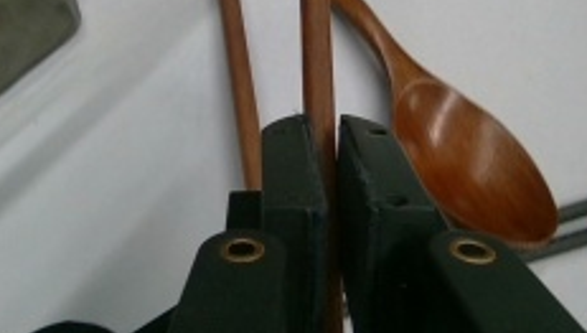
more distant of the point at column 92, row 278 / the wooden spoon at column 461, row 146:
the wooden spoon at column 461, row 146
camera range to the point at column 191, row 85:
194 millimetres
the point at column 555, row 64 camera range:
224 millimetres
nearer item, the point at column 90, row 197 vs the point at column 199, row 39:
the point at column 90, row 197
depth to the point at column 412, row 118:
185 millimetres
